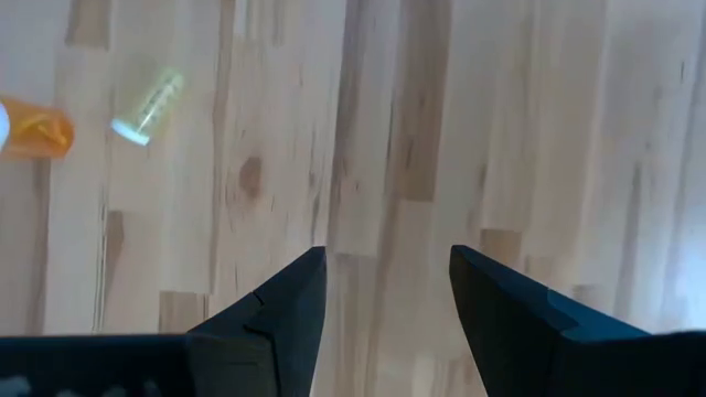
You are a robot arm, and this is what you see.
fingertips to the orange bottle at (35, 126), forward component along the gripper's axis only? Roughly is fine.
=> ~15 centimetres
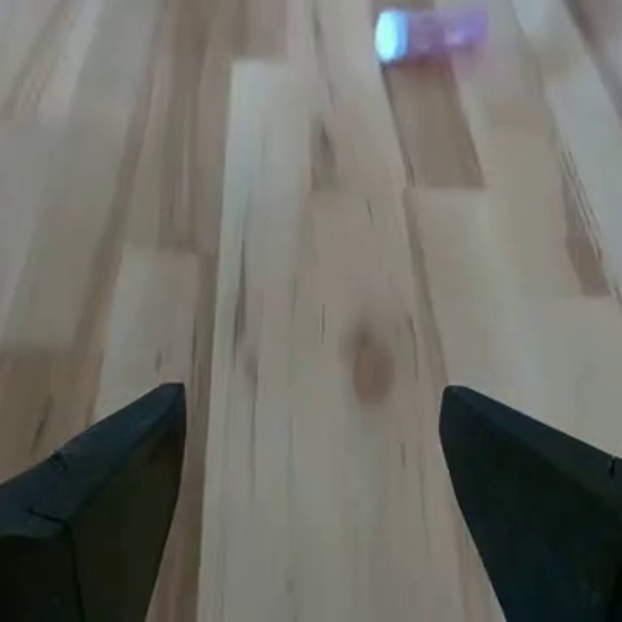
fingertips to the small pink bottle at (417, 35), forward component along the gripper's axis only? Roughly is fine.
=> ~26 centimetres
